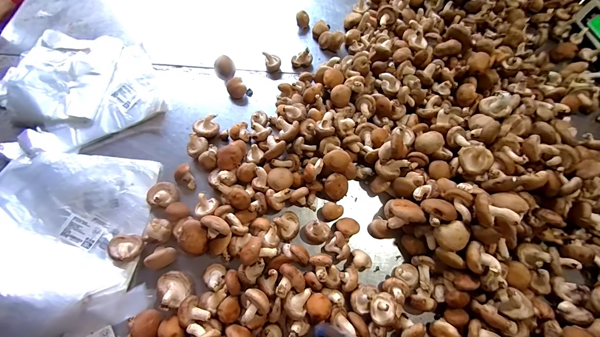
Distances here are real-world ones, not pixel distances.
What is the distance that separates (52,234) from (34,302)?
11.4 centimetres

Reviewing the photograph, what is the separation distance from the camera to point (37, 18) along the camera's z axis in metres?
0.622

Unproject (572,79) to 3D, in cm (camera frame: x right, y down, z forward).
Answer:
(62.9, -20.6, 58.1)

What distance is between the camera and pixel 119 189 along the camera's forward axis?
0.460 m

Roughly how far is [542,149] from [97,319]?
78.7 cm

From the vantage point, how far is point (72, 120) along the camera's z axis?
51.9cm

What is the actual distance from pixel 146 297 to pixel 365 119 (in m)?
0.503

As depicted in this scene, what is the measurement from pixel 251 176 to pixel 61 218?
328 mm

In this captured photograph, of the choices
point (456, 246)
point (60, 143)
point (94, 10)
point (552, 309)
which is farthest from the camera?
point (94, 10)

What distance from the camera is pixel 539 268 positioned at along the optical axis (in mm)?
434

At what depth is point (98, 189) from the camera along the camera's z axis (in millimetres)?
451

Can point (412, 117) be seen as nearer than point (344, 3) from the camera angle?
Yes

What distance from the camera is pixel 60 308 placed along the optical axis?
0.364m

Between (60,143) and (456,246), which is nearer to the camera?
(456,246)

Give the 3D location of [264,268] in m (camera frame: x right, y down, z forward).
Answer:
(-0.060, 0.166, 0.420)

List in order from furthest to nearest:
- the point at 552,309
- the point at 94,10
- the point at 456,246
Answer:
the point at 94,10 > the point at 552,309 > the point at 456,246

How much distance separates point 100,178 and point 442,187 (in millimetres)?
603

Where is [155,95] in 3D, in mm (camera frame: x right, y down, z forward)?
(-307, -155, 536)

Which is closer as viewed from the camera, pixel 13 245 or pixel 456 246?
pixel 456 246

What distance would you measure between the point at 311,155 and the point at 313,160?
20 mm

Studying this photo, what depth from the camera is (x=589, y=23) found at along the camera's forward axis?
65.0 centimetres

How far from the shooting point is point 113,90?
1.772ft

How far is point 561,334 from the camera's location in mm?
406
